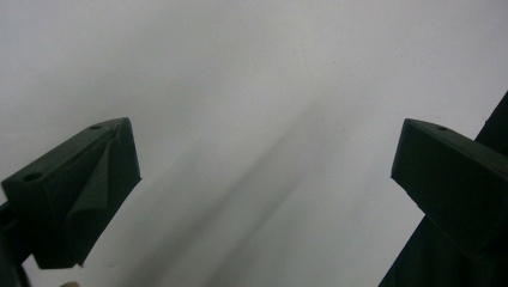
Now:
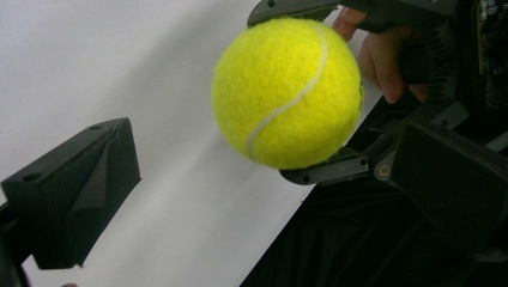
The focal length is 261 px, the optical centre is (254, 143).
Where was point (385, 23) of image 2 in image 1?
moved
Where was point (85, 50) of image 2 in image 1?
out of view
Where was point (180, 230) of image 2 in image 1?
[297, 179]
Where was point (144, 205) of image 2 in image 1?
[252, 133]
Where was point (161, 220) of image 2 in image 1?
[273, 160]
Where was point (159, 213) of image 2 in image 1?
[272, 149]
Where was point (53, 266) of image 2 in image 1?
on the gripper
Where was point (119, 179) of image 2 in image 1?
on the gripper
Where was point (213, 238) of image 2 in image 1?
[342, 200]
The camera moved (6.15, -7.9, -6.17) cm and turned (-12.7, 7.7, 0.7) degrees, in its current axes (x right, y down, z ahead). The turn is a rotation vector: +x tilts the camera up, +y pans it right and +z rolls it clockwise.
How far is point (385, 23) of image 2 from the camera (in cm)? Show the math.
Match in image 1: it moved, so can't triangulate
Estimated depth ≈ 12.6 cm
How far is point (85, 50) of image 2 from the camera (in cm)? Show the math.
Match in image 1: out of view, so can't triangulate
Estimated depth ≈ 16.5 cm
